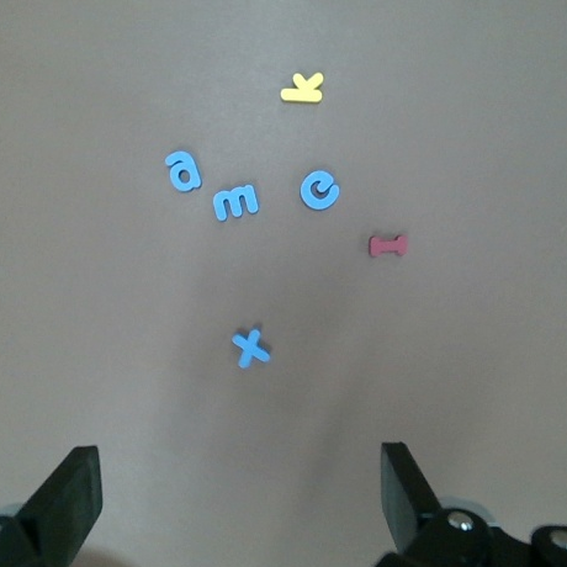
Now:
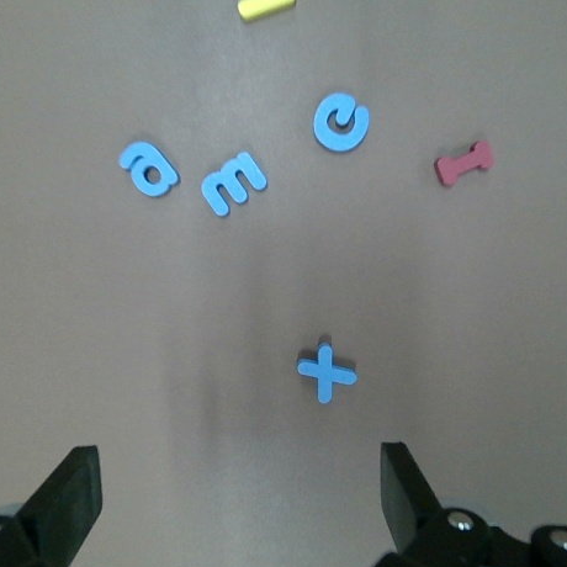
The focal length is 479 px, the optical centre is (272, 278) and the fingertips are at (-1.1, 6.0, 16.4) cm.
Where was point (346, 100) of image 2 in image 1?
[328, 177]
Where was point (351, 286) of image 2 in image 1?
[288, 298]
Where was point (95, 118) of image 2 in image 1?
[160, 123]
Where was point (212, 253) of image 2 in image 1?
[204, 242]
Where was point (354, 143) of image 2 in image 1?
[323, 206]
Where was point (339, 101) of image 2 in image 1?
[323, 176]
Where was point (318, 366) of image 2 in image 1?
[247, 341]
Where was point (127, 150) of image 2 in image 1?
[173, 154]
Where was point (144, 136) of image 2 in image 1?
[188, 148]
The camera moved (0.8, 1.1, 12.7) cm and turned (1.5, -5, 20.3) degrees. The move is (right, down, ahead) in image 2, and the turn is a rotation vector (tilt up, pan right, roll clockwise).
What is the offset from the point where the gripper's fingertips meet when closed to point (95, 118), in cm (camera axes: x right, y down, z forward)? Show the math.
Match in image 1: (160, 123)
Lens distortion: small
With the camera's turn undone = (160, 123) rotated by (-1.5, 5, -20.3) degrees = (160, 179)
Shift in x = 160 - 95 = 65 px
Pixels from centre = 160 - 272 = -112 px
Depth = (focal length * move right - pixels from centre * move ahead) / shift = (479 * 0.8 - (-112) * 12.7) / 65 = (383.2 - (-1422.4)) / 65 = 1805.6 / 65 = 27.8 cm
Right of the camera = (x - centre x) * depth / focal length = (95 - 272) * 27.8 / 479 = -10.3 cm
Down from the camera = (y - centre y) * depth / focal length = (118 - 278) * 27.8 / 479 = -9.3 cm
From the fingertips = (right, down, depth) - fingertips = (-10.3, -9.3, 27.8) - (-1.1, 6.0, 16.4) = (-9.2, -15.3, 11.4) cm
Between the fingers? no
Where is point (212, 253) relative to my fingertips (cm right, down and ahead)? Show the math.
Match in image 1: (204, 242)
Lens distortion: small
With the camera's turn undone = (204, 242) rotated by (-1.5, 5, -20.3) degrees = (239, 273)
Shift in x = 239 - 212 = 27 px
Pixels from centre = 239 - 272 = -33 px
Depth = (focal length * move right - pixels from centre * move ahead) / shift = (479 * 0.8 - (-33) * 12.7) / 27 = (383.2 - (-419.1)) / 27 = 802.3 / 27 = 29.7 cm
Right of the camera = (x - centre x) * depth / focal length = (212 - 272) * 29.7 / 479 = -3.7 cm
Down from the camera = (y - centre y) * depth / focal length = (253 - 278) * 29.7 / 479 = -1.6 cm
From the fingertips = (right, down, depth) - fingertips = (-3.7, -1.6, 29.7) - (-1.1, 6.0, 16.4) = (-2.6, -7.6, 13.3) cm
Between the fingers? no
